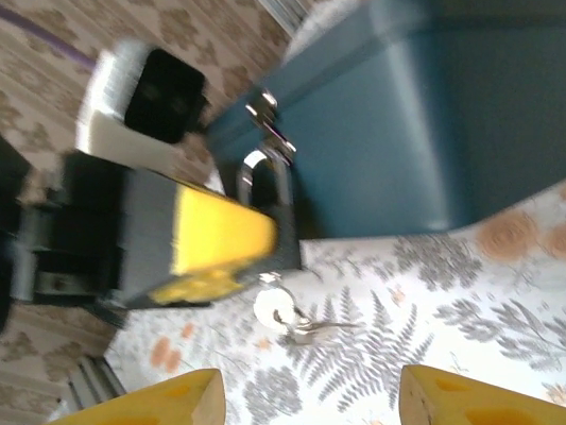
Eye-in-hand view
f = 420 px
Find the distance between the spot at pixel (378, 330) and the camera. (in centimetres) That's 32.3 centimetres.
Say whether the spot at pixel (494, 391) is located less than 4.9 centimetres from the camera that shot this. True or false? false
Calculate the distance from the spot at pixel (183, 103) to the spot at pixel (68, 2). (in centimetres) Roughly 54.5 centimetres.
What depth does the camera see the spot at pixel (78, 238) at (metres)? Around 0.184 metres.
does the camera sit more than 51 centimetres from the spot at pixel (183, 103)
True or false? false
